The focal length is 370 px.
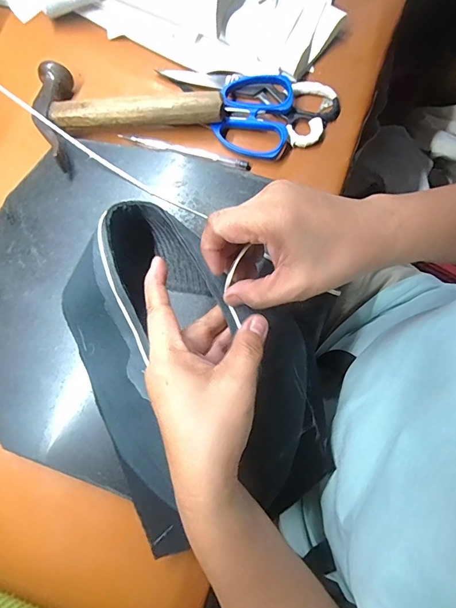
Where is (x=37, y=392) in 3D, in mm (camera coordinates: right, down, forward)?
(-173, 80, 338)

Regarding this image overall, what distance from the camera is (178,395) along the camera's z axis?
0.233 metres

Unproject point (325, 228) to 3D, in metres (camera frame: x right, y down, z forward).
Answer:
(0.064, -0.050, 0.243)

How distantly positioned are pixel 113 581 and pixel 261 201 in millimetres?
358

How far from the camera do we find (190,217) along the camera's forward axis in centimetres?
35.7

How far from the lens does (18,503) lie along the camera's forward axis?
354 mm

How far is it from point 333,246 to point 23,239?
290mm

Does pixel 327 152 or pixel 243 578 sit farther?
pixel 327 152

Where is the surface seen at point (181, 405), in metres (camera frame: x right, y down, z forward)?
(-0.029, 0.063, 0.231)

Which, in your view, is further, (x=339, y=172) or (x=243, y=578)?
(x=339, y=172)

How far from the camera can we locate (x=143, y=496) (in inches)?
12.49

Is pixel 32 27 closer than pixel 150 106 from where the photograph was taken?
No

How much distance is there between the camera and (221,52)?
15.06 inches

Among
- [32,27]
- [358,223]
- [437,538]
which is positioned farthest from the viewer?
[32,27]

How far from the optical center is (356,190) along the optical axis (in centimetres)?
67.0

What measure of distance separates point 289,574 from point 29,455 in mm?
237

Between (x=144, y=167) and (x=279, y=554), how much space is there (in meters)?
0.346

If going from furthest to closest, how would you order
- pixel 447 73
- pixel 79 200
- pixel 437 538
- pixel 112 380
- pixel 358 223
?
pixel 447 73
pixel 79 200
pixel 112 380
pixel 358 223
pixel 437 538

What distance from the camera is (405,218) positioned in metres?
0.257

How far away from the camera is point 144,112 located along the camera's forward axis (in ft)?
1.173

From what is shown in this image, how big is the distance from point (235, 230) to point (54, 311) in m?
0.206

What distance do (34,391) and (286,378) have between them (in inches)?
8.98

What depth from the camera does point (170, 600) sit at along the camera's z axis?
0.340m
